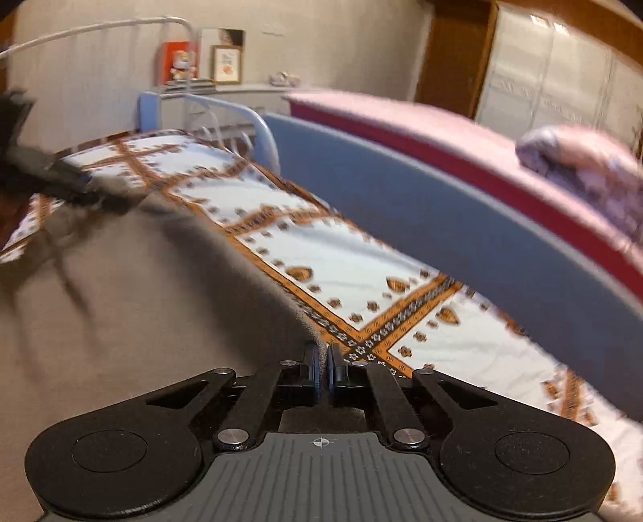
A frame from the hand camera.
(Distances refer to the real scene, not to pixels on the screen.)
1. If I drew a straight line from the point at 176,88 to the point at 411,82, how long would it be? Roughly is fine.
134 in
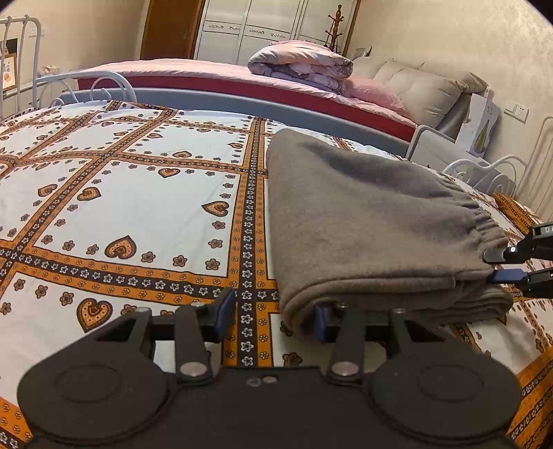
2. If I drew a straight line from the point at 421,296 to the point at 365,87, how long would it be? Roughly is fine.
57 in
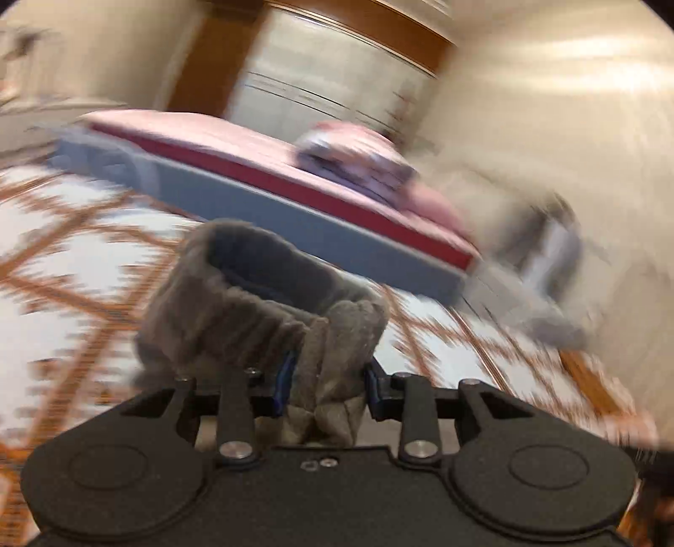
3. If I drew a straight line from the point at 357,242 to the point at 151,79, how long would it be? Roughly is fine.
147 in
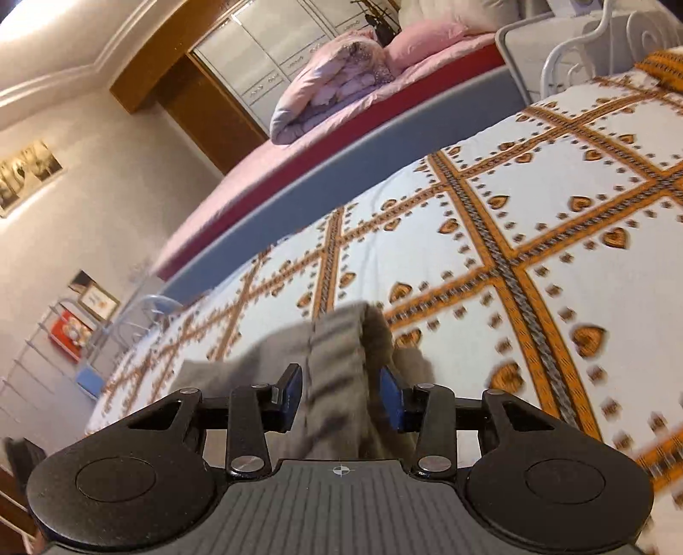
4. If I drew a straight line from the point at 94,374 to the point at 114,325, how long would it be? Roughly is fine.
48 in
